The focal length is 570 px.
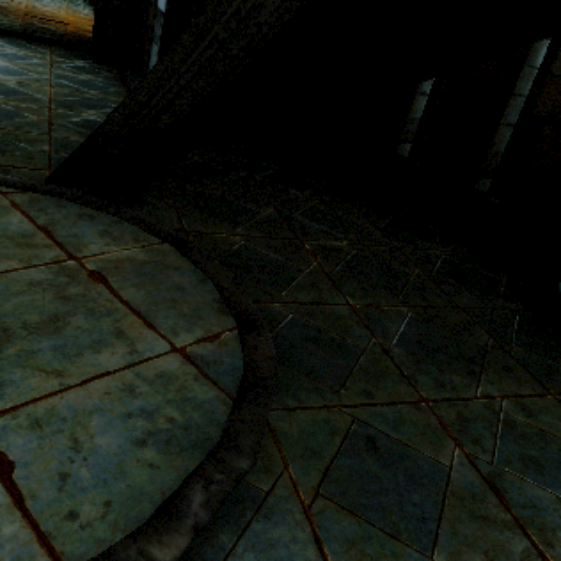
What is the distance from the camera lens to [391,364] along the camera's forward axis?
3310 millimetres

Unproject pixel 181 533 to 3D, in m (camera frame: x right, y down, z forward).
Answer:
(-0.34, 0.87, 2.02)

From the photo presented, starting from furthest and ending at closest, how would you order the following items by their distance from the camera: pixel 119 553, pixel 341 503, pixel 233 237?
pixel 233 237, pixel 341 503, pixel 119 553

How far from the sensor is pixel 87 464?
2.20 meters

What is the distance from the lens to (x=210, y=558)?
1995 millimetres

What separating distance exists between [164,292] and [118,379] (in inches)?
33.1

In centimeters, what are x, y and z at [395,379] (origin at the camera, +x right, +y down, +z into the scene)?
(63, 54, 319)

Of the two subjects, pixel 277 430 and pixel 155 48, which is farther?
pixel 155 48

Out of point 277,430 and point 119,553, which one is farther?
point 277,430

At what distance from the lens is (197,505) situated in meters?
2.13

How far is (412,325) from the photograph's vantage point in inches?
149

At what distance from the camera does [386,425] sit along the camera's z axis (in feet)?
9.29

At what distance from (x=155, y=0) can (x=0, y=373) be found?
6389 mm

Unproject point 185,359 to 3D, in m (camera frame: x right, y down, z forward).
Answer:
(-0.48, 0.39, 2.89)

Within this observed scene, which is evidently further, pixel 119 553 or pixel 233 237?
pixel 233 237

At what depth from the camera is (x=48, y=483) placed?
209 centimetres

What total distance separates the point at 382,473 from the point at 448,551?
40 centimetres

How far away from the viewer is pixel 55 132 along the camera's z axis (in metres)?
5.41

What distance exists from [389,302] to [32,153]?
3230 millimetres

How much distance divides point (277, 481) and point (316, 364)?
0.88 m

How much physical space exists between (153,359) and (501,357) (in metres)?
2.23

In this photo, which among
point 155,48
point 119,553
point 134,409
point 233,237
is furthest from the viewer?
point 155,48

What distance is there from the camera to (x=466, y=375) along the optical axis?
341cm
